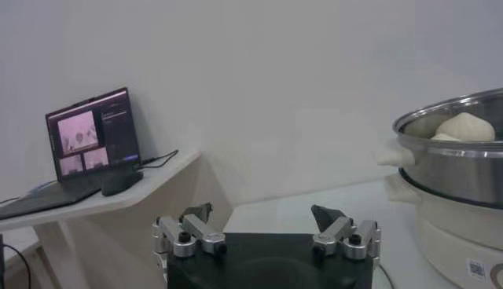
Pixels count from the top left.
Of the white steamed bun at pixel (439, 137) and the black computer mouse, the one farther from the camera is the black computer mouse.
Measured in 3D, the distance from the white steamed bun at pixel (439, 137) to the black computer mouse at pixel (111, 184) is 25.8 in.
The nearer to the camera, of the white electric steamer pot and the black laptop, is the white electric steamer pot.
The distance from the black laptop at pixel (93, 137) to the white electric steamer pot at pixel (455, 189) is 38.0 in.
